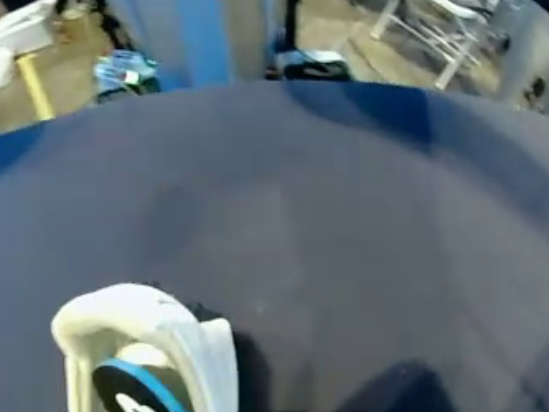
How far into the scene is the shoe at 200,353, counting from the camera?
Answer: 5.5 inches
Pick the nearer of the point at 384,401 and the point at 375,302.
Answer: the point at 384,401
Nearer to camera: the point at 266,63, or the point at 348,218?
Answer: the point at 348,218
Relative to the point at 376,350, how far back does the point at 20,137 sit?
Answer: 3.4 inches
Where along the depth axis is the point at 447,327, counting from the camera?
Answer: 9.5 inches
